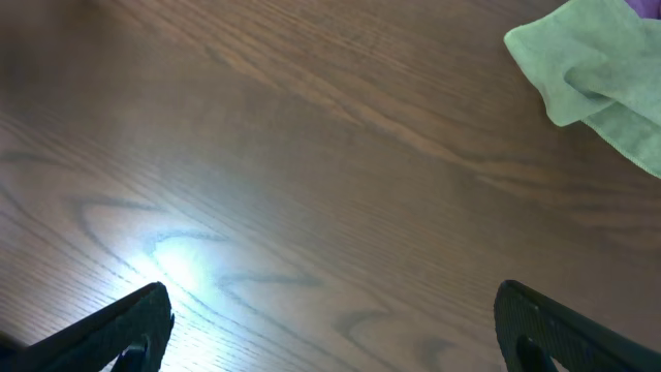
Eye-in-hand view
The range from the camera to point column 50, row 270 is 37.4 cm.
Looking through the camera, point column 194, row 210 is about 37.9 cm away.
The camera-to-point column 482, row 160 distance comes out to 38.1 cm.
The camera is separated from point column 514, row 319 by 8.6 cm.
